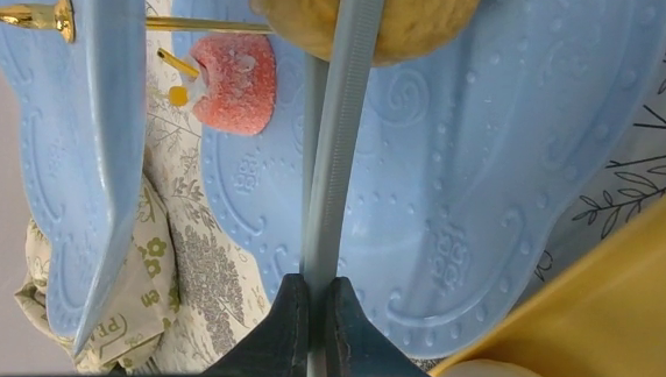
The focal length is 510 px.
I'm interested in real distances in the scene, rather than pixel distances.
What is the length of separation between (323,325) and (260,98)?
173mm

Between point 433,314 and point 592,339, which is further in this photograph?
point 433,314

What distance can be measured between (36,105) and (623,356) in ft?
0.781

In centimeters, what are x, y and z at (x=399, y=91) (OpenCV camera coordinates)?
(2.4, -3.5, 18.6)

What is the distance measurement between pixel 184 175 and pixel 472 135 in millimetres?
282

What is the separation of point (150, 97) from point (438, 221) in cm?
33.3

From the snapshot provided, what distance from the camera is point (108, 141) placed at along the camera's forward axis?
0.292 ft

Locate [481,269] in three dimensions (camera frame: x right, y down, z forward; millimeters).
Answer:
(44, 24, 150)

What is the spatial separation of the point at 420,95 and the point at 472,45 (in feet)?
0.084

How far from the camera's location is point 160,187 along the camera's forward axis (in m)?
0.453

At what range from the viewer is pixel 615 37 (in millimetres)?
114

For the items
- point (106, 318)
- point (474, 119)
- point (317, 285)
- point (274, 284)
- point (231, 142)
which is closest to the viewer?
point (317, 285)

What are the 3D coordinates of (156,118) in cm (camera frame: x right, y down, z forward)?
(-15.0, -5.9, 42.9)

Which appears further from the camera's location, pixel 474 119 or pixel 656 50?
pixel 474 119

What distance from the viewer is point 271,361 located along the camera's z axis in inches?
3.08

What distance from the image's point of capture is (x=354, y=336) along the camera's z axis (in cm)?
9.1

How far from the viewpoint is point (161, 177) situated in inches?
17.45

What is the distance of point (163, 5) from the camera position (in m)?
0.370

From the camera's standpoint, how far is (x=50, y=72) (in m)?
0.196

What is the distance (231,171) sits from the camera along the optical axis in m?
0.294

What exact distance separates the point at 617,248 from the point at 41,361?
0.789m

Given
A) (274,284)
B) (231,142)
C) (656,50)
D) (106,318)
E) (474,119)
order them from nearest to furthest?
(656,50), (474,119), (274,284), (231,142), (106,318)
